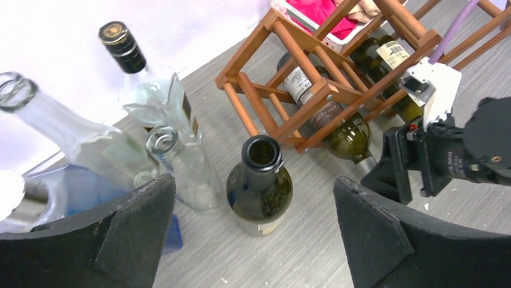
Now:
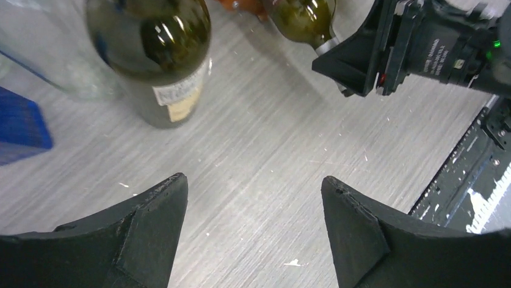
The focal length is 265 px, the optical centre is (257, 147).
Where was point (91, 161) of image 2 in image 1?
[203, 259]
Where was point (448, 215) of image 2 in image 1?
out of view
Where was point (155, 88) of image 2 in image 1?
[259, 225]
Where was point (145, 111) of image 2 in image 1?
[246, 229]
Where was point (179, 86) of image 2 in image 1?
[272, 222]
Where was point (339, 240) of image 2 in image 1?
on the gripper
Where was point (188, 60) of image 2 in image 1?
[279, 210]
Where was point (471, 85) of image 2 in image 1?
moved
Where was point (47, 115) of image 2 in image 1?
[180, 224]
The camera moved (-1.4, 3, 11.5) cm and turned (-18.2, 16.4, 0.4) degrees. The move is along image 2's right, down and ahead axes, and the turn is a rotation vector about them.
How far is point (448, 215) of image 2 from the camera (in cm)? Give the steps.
Same point in image 1: out of view, so can't triangulate
Depth by eye ~ 44.3 cm
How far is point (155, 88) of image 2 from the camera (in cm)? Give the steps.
Same point in image 1: (259, 225)
Lens distortion: small
Corrected for the turn = (259, 225) rotated by (18.2, -16.4, -0.4) degrees = (182, 140)
Disparity in y = 140 - 88 = 52 px
Pixels from centre = 140 - 147 = -7 px
Depth = (focal length * move down - pixels from centre * move ahead) / disparity = (265 * 3 - (-7) * 11.5) / 52 = (795 - (-80.5)) / 52 = 875.5 / 52 = 16.8 cm
